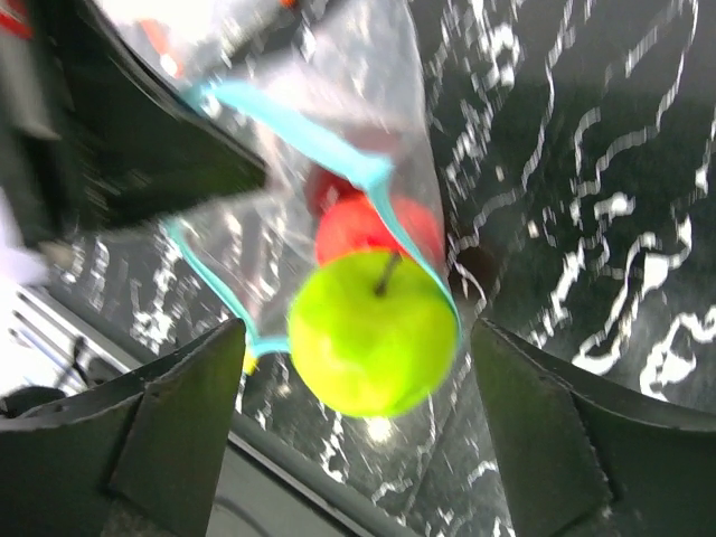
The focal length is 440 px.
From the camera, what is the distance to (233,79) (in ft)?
1.496

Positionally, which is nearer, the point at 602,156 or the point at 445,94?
the point at 602,156

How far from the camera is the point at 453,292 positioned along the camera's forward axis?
0.341 meters

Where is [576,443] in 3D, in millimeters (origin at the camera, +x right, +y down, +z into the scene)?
(39, 31, 78)

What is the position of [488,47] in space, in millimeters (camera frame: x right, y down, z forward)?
(97, -173, 334)

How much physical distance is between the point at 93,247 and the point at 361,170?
21.32 inches

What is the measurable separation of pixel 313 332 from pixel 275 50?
353mm

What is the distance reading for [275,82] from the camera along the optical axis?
430mm

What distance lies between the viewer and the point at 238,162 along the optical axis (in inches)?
7.82

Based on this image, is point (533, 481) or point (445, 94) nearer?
point (533, 481)

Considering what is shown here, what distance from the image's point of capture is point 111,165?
0.528 ft

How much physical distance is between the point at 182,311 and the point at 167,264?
5.9 cm

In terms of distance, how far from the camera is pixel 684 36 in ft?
0.903

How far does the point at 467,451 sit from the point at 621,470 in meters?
0.291

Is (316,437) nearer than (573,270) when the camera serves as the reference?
No

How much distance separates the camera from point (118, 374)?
1.737 ft

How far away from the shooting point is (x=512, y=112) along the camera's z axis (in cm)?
32.4

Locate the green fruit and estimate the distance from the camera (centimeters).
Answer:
(380,352), 17.9 centimeters
